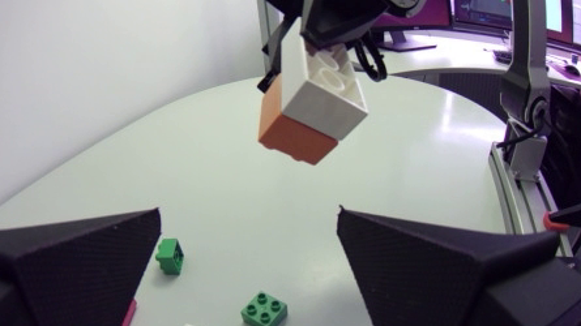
how far is the point at x=127, y=142 from the point at x=210, y=266 in real life
A. 4.0 inches B. 8.5 inches C. 18.1 inches D. 1.9 inches

C

Checking: how far is the point at x=210, y=266 from my camera right now?
A. 5.9 inches B. 2.8 inches C. 12.7 inches D. 27.4 inches

C

How much larger is the depth of the point at x=127, y=142 than that of the point at x=392, y=273?
A. 4.0 inches B. 12.3 inches C. 7.0 inches D. 21.8 inches

D

Between the point at x=56, y=144 and the point at x=18, y=69, what's the distance?
A. 3.9 inches B. 8.3 inches C. 1.8 inches D. 0.8 inches

B

How far does the camera sit from the point at x=30, y=115?
A. 18.6 inches B. 31.9 inches

A

